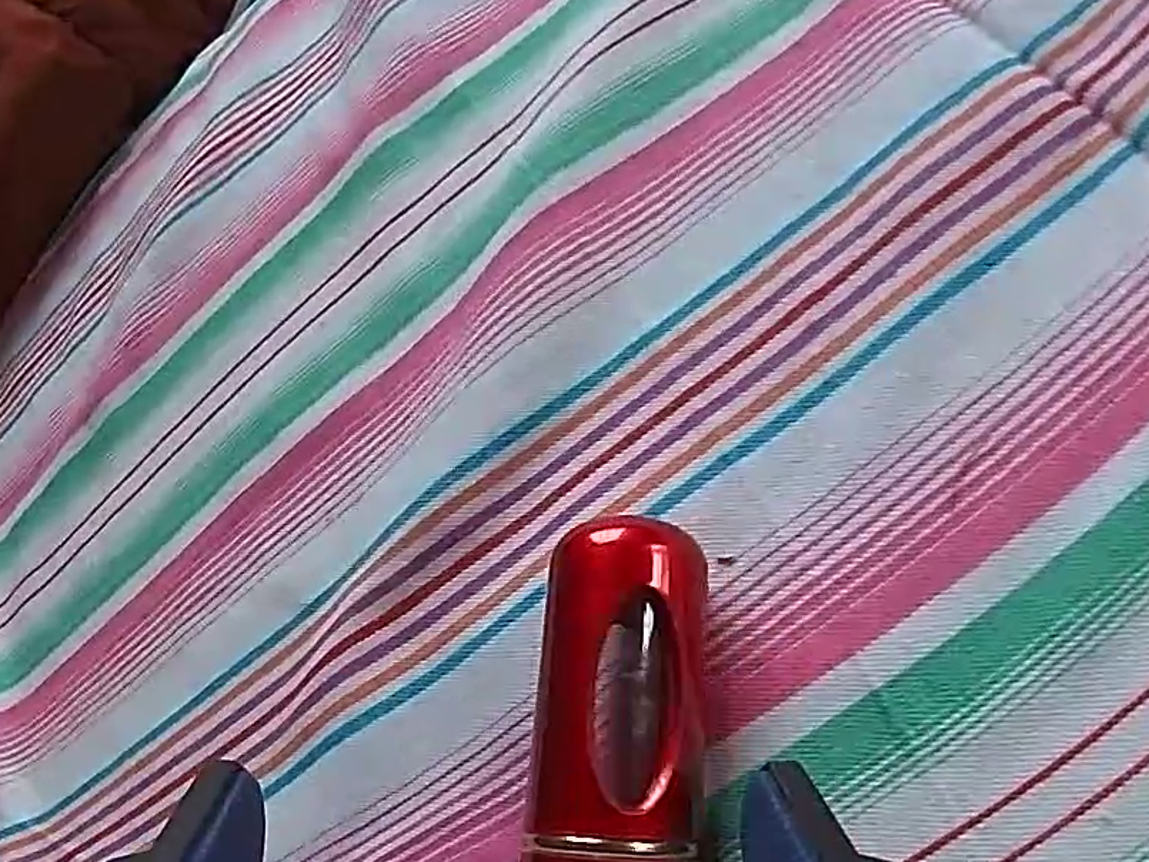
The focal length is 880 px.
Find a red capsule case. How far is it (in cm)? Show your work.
Location: (608, 858)
Endpoints: (532, 752), (700, 768)
Apparent span = sqrt((700 - 532)^2 + (768 - 752)^2) = 169 px
Actual span ≈ 2.4 cm
Depth = focal length * actual span / apparent span = 880 * 2.4 / 169 = 12.5 cm
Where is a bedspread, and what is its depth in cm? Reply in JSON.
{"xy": [760, 110], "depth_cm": 16.1}
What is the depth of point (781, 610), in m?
0.134
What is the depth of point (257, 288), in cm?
23.0
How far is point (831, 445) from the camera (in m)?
0.137
